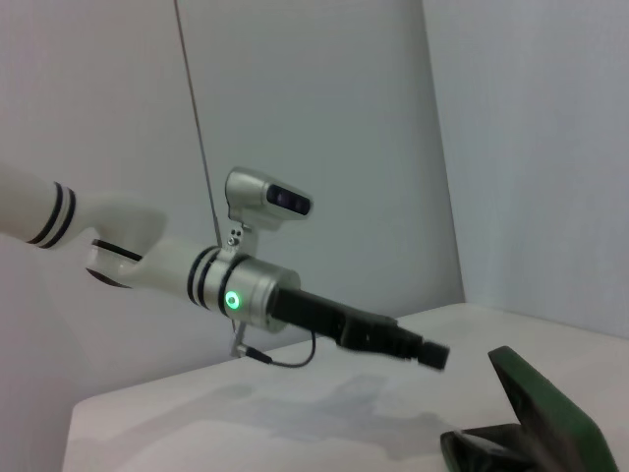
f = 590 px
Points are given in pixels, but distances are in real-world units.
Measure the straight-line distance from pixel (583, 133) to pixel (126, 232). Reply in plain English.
It comes to 50.4 cm.
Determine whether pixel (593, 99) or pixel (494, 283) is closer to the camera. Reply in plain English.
Pixel (593, 99), it seems.
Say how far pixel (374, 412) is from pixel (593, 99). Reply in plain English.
I get 41.1 cm.
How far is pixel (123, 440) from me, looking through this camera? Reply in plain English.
Roughly 64.0 cm from the viewpoint.
